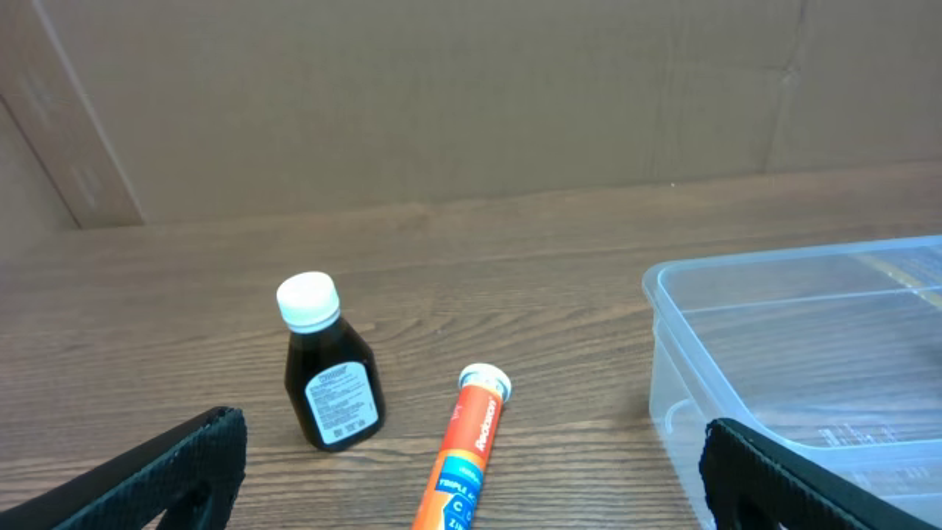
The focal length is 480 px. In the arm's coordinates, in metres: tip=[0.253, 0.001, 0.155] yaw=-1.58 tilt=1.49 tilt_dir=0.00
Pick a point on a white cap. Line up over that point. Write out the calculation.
White cap: at (309, 301)
Going straight down, the gripper lands: below the image
Gap right in the image ≈ -0.089 m
Gap up in the image ≈ 0.142 m
Image right, in the arm's axes = (cos(yaw), sin(yaw)) = (cos(-1.58), sin(-1.58)) = (-0.009, -1.000)
Image up, in the arm's axes = (-sin(yaw), cos(yaw)) = (1.000, -0.009)
Move = gap right × image right + gap up × image up = -0.089 × (-0.009, -1.000) + 0.142 × (1.000, -0.009) = (0.143, 0.088) m
Target = tip + move = (0.253, 0.001) + (0.143, 0.088) = (0.396, 0.089) m
Distance to move = √(0.143² + 0.088²) = 0.168 m
Lined up already (within 0.02 m)? 0.168 ≥ 0.02, so no
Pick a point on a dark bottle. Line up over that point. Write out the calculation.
Dark bottle: at (331, 376)
Going straight down, the gripper lands: below the image
Gap right in the image ≈ -0.085 m
Gap up in the image ≈ 0.133 m
Image right, in the arm's axes = (cos(yaw), sin(yaw)) = (cos(-1.58), sin(-1.58)) = (-0.009, -1.000)
Image up, in the arm's axes = (-sin(yaw), cos(yaw)) = (1.000, -0.009)
Move = gap right × image right + gap up × image up = -0.085 × (-0.009, -1.000) + 0.133 × (1.000, -0.009) = (0.134, 0.084) m
Target = tip + move = (0.253, 0.001) + (0.134, 0.084) = (0.387, 0.085) m
Distance to move = √(0.134² + 0.084²) = 0.158 m
Lined up already (within 0.02 m)? 0.158 ≥ 0.02, so no
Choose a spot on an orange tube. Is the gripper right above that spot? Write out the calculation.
Orange tube: at (457, 480)
Going straight down, the gripper lands: below the image
Gap right in the image ≈ -0.017 m
Gap up in the image ≈ 0.086 m
Image right, in the arm's axes = (cos(yaw), sin(yaw)) = (cos(-1.58), sin(-1.58)) = (-0.009, -1.000)
Image up, in the arm's axes = (-sin(yaw), cos(yaw)) = (1.000, -0.009)
Move = gap right × image right + gap up × image up = -0.017 × (-0.009, -1.000) + 0.086 × (1.000, -0.009) = (0.086, 0.016) m
Target = tip + move = (0.253, 0.001) + (0.086, 0.016) = (0.339, 0.017) m
Distance to move = √(0.086² + 0.016²) = 0.087 m
Lined up (within 0.02 m)? 0.087 ≥ 0.02, so no
